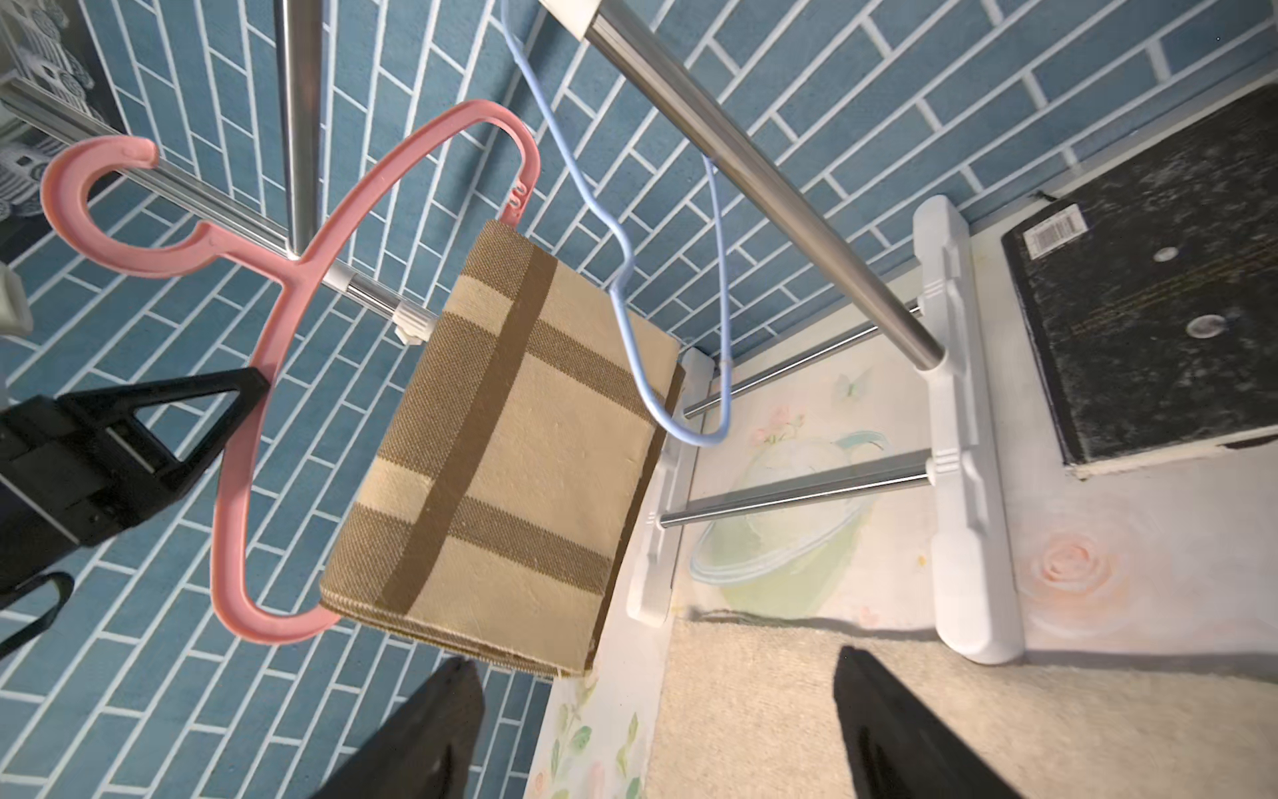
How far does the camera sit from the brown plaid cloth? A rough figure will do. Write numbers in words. three hundred forty-eight millimetres
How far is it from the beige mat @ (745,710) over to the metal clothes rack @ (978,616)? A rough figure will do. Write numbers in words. two hundred sixteen millimetres
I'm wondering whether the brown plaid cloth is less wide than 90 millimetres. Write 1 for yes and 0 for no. 0
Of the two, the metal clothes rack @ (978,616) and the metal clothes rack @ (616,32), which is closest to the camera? the metal clothes rack @ (616,32)
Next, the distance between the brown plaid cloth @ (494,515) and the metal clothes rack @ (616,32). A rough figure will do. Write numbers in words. two hundred ninety-eight millimetres
